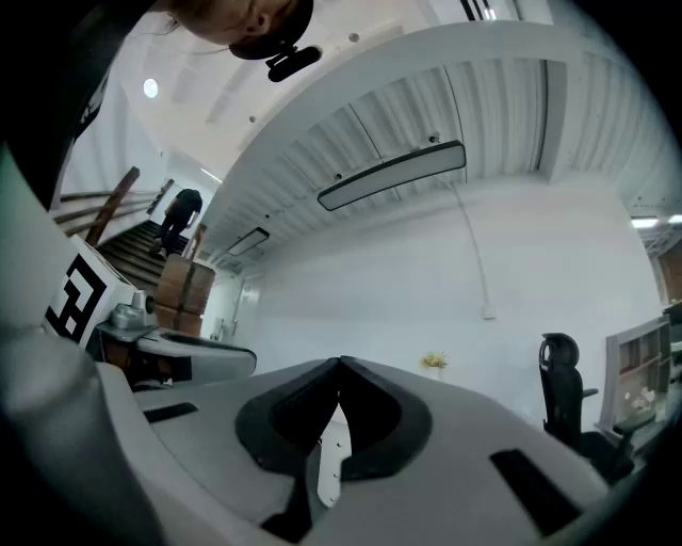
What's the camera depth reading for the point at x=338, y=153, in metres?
Depth: 1.28 m.
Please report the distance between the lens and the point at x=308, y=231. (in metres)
The camera is 2.46 m from the point at x=308, y=231.
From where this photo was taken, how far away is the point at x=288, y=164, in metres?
Depth: 1.39 m.
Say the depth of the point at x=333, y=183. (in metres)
Close to 1.62 m.
